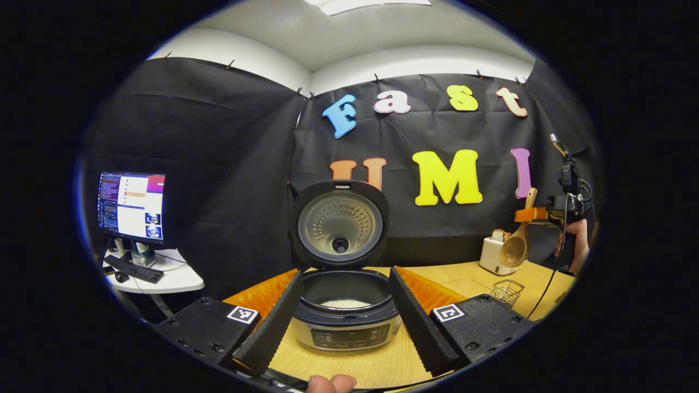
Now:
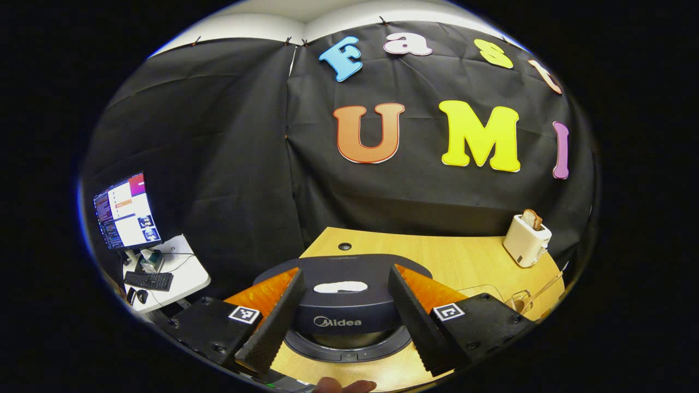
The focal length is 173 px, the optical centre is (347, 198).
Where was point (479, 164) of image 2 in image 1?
[446, 201]
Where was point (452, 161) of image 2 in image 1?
[424, 202]
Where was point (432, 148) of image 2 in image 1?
[407, 192]
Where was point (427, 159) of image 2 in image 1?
[404, 202]
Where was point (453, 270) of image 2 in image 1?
hidden
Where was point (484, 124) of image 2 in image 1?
[448, 168]
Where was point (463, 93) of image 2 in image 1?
[431, 143]
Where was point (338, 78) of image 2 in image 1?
[336, 135]
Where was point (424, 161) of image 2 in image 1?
[401, 204]
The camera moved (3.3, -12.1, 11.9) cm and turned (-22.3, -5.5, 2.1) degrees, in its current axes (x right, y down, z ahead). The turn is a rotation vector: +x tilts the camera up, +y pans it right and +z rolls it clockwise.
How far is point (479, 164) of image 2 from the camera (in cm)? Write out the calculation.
Same point in image 1: (446, 201)
Lens distortion: too large to triangulate
Depth ≈ 48.2 cm
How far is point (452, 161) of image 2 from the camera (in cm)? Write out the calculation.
Same point in image 1: (424, 202)
Lens distortion: too large to triangulate
Depth ≈ 53.6 cm
